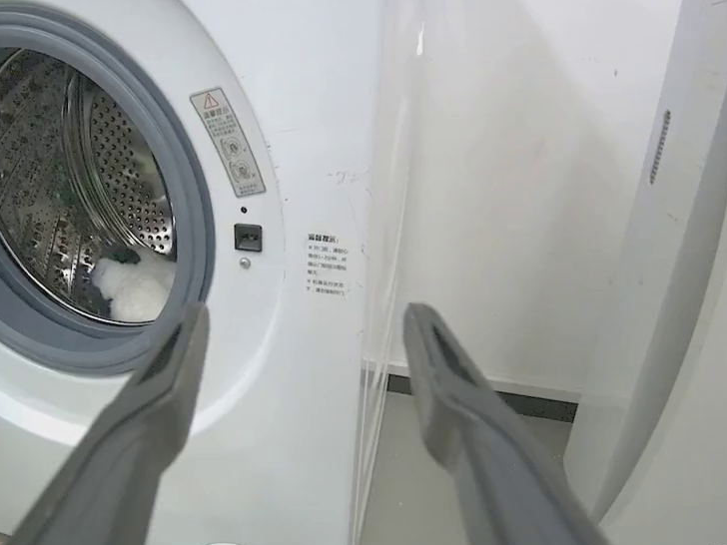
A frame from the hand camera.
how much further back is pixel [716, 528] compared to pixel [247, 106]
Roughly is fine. Approx. 245 mm
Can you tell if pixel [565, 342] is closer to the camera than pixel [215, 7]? No
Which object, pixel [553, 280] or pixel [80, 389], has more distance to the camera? Pixel [553, 280]
